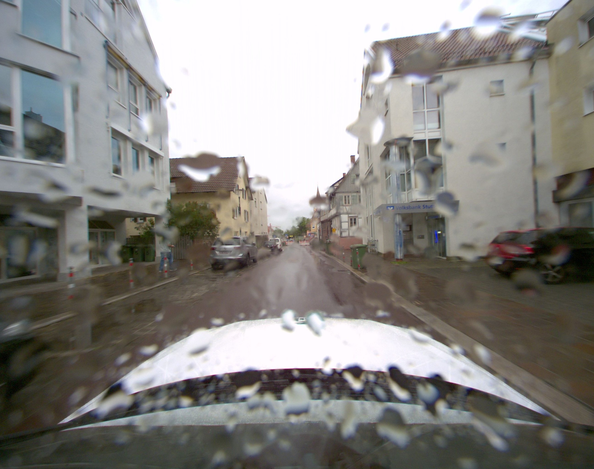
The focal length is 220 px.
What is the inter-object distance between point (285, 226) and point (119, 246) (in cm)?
4848

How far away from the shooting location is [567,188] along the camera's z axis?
31.1 feet

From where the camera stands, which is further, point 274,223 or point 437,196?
point 274,223

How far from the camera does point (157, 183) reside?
44.6ft

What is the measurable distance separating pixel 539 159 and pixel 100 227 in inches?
876

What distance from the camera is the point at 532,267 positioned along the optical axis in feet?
19.6

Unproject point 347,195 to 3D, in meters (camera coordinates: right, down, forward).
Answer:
(5.41, -4.39, 26.13)

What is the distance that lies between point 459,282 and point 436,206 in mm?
5289

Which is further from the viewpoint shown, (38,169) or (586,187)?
(586,187)

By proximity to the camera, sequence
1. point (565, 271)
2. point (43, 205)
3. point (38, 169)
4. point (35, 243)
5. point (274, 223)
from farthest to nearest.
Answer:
point (274, 223) > point (35, 243) > point (43, 205) > point (38, 169) > point (565, 271)

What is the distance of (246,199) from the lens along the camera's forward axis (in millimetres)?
29909

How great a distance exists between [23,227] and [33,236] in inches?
40.5

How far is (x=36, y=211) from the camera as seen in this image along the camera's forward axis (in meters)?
9.50

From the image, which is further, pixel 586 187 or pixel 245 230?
pixel 245 230

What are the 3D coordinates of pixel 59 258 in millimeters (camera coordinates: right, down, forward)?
(-10807, 1124, 9934)

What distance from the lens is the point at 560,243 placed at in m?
5.91

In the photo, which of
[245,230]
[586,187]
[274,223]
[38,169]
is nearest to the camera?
[38,169]

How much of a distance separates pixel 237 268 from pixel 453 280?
28.4 ft

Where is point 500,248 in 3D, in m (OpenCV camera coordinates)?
(6.01, 0.45, 6.68)

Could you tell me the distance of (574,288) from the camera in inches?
208

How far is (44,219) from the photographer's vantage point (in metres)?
9.91

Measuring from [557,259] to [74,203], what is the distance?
1556 centimetres

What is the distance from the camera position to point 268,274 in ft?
29.0
